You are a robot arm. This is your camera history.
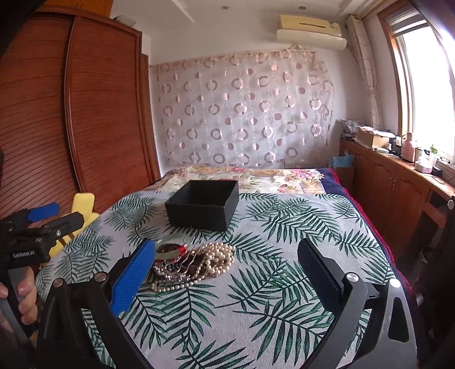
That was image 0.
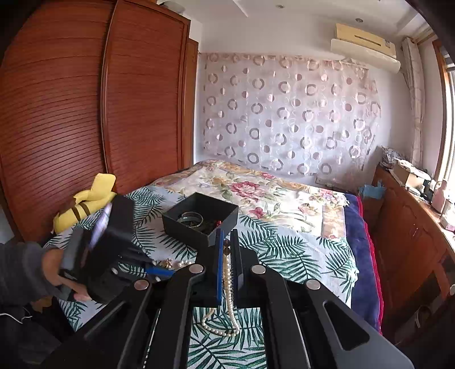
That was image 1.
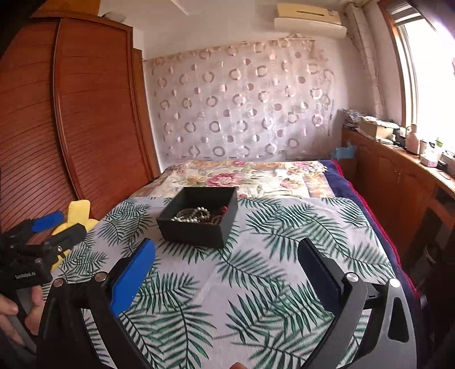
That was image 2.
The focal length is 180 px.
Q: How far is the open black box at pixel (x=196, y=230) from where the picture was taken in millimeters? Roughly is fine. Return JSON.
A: {"result_mm": 288}
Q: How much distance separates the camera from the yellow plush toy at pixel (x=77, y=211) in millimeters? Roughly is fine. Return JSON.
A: {"result_mm": 508}
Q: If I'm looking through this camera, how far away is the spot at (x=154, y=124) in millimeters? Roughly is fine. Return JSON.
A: {"result_mm": 2153}
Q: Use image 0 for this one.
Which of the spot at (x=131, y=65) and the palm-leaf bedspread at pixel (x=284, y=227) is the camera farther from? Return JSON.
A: {"result": "spot at (x=131, y=65)"}
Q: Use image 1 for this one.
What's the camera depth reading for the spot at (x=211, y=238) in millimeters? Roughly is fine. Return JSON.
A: {"result_mm": 326}
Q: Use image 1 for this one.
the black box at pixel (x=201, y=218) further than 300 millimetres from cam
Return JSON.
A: {"result": true}
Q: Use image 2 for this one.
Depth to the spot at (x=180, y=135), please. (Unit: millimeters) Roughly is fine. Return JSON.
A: {"result_mm": 2184}
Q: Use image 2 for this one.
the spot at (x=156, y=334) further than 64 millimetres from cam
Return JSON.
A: {"result": true}
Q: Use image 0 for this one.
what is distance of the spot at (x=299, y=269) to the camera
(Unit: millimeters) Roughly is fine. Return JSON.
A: {"result_mm": 227}
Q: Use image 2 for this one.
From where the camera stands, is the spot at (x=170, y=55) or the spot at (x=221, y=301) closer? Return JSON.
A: {"result": "spot at (x=221, y=301)"}
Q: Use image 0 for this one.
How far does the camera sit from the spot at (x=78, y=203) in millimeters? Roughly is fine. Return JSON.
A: {"result_mm": 520}
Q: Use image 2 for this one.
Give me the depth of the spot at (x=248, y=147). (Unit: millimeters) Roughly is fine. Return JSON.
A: {"result_mm": 2116}
